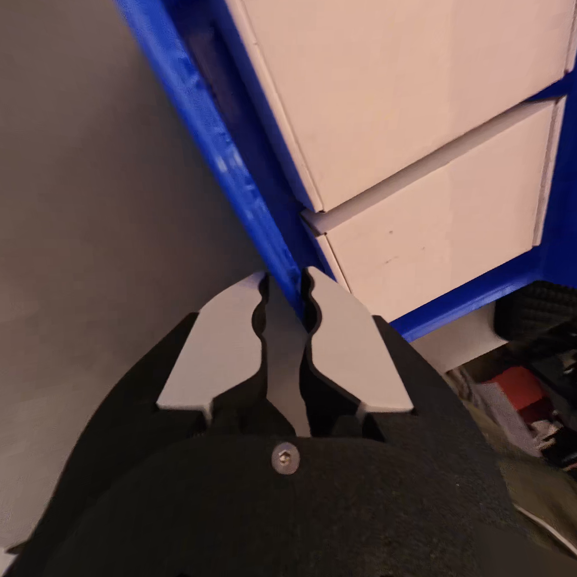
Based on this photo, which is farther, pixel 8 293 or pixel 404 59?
pixel 8 293

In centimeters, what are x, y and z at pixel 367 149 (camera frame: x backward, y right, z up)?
(-12.9, 4.2, 7.4)

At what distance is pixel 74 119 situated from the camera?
13.8cm

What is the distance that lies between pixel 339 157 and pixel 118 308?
20.5 cm

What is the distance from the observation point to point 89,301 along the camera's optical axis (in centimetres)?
19.5

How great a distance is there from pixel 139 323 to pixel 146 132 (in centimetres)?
15.1

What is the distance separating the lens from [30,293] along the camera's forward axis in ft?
0.596

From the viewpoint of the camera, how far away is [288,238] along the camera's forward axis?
19.3 cm

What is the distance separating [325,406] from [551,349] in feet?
7.673

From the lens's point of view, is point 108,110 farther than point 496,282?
No

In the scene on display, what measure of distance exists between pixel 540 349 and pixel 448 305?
6.977 feet

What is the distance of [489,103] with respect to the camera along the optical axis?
0.129 m

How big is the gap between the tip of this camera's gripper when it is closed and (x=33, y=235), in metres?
0.174

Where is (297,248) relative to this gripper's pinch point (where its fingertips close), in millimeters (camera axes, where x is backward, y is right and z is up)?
(-55, 8, 25)

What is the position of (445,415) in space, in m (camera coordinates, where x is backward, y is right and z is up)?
(-0.061, 0.040, -0.032)

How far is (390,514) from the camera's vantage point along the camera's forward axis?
0.042m

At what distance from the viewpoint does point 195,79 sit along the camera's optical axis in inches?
3.10

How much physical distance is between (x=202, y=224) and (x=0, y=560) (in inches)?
74.21

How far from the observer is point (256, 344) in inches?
3.17

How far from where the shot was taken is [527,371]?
1.742 metres

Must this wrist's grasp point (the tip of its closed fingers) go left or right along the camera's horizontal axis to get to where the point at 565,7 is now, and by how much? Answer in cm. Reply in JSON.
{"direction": "right", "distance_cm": 13.1}

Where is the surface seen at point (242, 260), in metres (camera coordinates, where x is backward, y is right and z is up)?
(-0.206, -0.039, 0.024)

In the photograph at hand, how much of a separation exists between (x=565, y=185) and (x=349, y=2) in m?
0.187

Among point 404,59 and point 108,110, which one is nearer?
point 404,59

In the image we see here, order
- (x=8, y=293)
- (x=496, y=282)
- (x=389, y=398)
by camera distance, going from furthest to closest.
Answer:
1. (x=496, y=282)
2. (x=8, y=293)
3. (x=389, y=398)

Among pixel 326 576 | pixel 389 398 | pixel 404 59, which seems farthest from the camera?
pixel 404 59

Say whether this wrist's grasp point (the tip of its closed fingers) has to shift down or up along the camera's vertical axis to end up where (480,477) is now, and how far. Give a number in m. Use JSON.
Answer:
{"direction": "down", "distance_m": 0.048}
